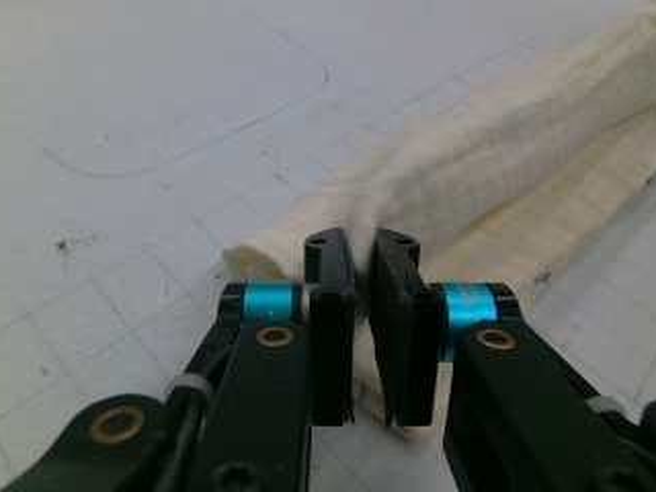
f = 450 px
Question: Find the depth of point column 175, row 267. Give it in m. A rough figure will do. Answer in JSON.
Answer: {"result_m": 0.15}

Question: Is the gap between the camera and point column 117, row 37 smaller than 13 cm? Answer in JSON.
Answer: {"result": false}

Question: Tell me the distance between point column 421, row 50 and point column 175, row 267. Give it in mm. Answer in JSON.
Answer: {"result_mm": 208}

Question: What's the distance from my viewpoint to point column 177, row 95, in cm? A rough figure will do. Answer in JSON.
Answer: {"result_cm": 21}

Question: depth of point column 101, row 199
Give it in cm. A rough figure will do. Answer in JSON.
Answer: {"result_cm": 16}

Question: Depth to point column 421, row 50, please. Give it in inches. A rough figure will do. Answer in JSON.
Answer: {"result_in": 11}

